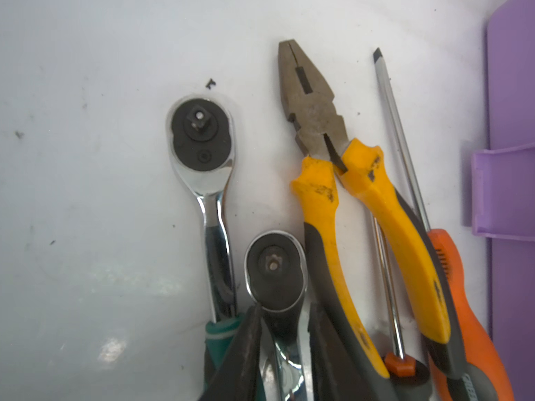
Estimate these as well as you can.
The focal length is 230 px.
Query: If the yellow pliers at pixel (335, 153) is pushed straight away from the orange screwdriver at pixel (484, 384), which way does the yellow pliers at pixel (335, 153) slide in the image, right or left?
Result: Left
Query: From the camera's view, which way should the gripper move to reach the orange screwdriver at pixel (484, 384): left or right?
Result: Right
